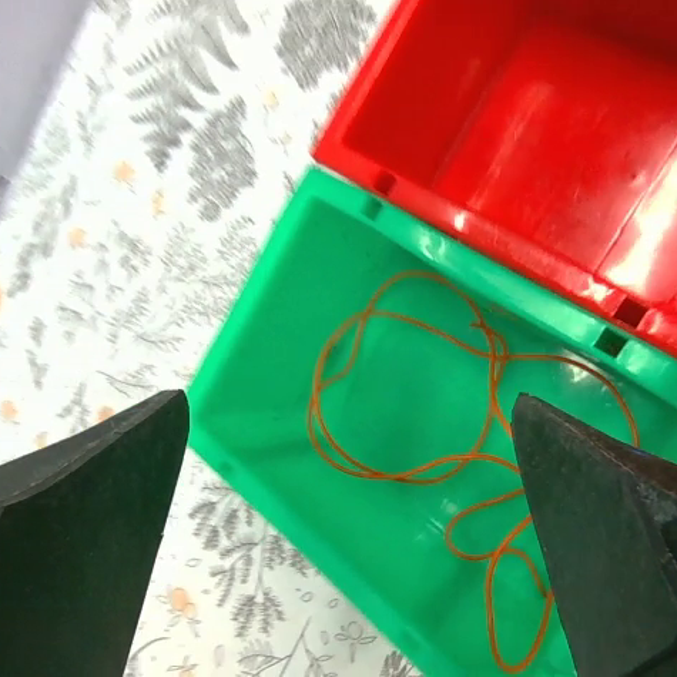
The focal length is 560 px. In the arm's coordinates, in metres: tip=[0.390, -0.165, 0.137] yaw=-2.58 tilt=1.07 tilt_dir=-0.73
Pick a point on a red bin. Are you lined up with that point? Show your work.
Red bin: at (615, 143)
Going straight down, the gripper lands at: (466, 410)
Error right in the picture: about 0.066 m
Error up in the picture: about 0.110 m
Picture right, in the arm's axes = (cos(yaw), sin(yaw)) = (cos(-2.58), sin(-2.58)) = (-0.846, -0.533)
Picture up, in the arm's axes = (-sin(yaw), cos(yaw)) = (0.533, -0.846)
Move = error right * picture right + error up * picture up = 0.066 * (-0.846, -0.533) + 0.110 * (0.533, -0.846) = (0.003, -0.128) m
Target = tip + move = (0.390, -0.165) + (0.003, -0.128) = (0.393, -0.293) m
Distance to move = sqrt(0.003^2 + (-0.128)^2) = 0.128 m
Lined up (within 0.02 m)? 0.128 >= 0.02, so no
